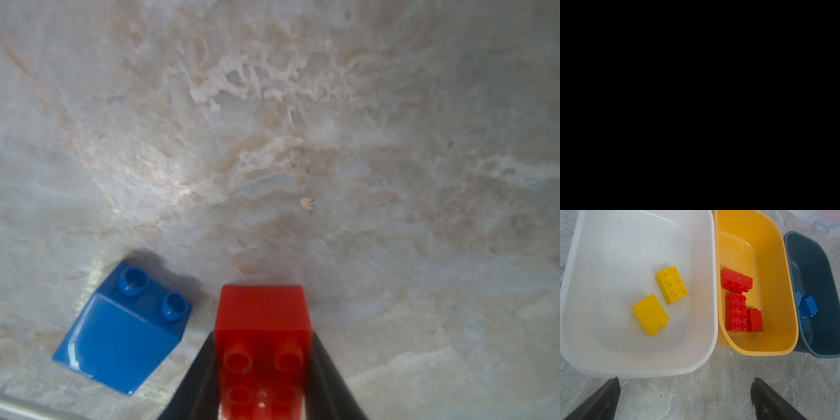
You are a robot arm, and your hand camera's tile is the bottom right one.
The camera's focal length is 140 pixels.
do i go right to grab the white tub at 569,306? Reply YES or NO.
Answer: NO
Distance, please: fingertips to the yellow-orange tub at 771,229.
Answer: 0.32 m in a straight line.
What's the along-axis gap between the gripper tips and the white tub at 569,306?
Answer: 0.06 m in the pointing direction.
